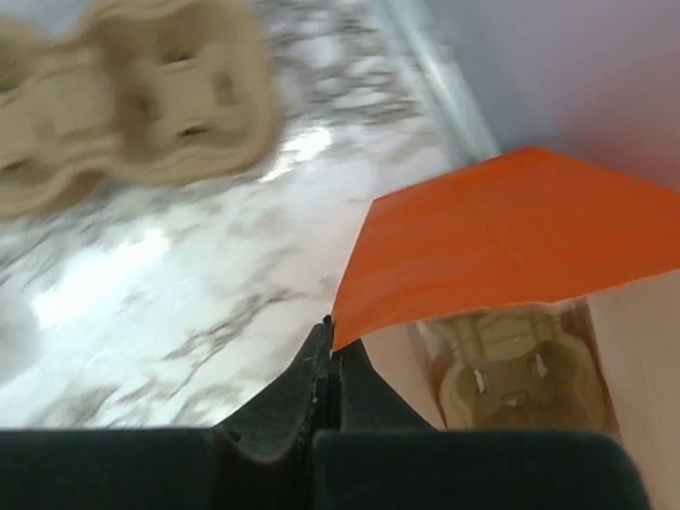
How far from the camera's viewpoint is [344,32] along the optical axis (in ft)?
1.229

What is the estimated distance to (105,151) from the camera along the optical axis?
0.298 m

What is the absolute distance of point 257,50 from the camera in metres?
0.298

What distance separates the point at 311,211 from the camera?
1.269 feet

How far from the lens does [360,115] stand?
382 mm

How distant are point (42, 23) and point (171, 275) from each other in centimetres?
18.9

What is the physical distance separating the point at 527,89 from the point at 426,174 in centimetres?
9.3

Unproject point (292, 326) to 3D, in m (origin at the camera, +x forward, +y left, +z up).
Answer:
(0.395, 0.035, -0.053)

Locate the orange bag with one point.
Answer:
(555,233)

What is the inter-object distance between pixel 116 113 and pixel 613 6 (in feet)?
0.860

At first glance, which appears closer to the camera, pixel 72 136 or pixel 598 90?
pixel 598 90

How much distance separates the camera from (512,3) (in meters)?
0.294

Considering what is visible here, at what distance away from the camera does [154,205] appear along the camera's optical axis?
14.92 inches

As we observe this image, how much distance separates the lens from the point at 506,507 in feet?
0.101

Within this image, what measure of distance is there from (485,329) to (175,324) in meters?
0.220

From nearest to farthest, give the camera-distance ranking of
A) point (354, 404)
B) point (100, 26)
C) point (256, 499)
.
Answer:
point (256, 499) → point (354, 404) → point (100, 26)

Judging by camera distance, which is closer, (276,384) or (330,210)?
(276,384)

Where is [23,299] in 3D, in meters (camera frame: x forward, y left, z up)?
(0.380, 0.225, -0.032)
